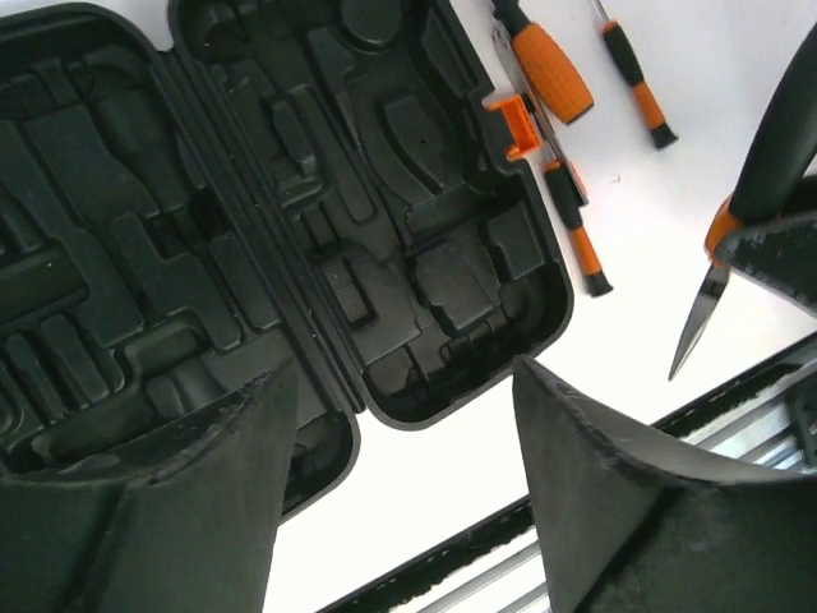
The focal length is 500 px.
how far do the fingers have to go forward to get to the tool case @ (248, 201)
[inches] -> 4.5 in
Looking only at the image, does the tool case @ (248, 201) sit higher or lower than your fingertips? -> Higher
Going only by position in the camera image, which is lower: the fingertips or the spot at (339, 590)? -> The spot at (339, 590)
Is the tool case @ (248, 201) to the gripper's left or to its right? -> Left
